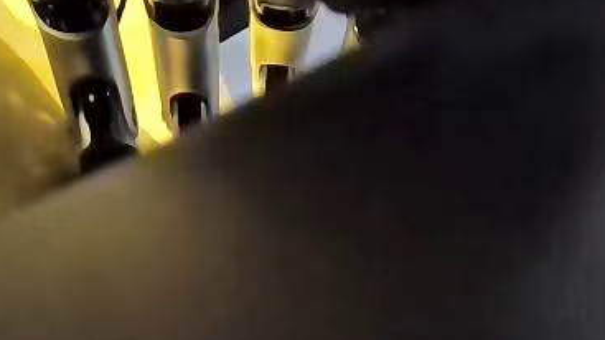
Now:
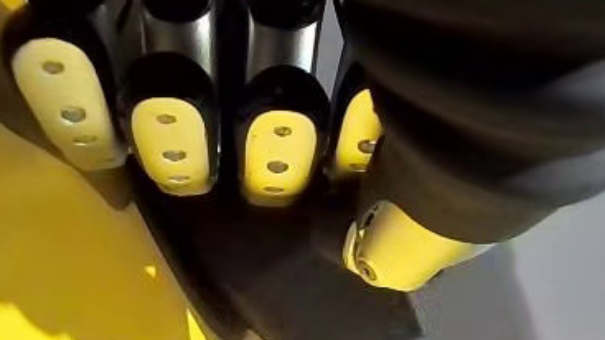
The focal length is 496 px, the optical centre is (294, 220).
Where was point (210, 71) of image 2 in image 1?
moved
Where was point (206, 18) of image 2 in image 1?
moved
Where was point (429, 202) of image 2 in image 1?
moved
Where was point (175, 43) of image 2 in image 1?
moved
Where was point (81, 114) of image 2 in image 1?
moved
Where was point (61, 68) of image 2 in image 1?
moved
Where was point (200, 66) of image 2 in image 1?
moved
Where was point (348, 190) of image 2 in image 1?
moved
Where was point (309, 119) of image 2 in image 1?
moved
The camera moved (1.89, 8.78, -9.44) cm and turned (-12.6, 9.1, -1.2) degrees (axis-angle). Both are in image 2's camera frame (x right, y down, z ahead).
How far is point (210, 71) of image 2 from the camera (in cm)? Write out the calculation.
Same point in image 1: it moved, so can't triangulate
Depth by eye ≈ 9.5 cm
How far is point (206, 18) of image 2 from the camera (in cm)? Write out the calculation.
Same point in image 1: it moved, so can't triangulate
Depth by eye ≈ 8.8 cm
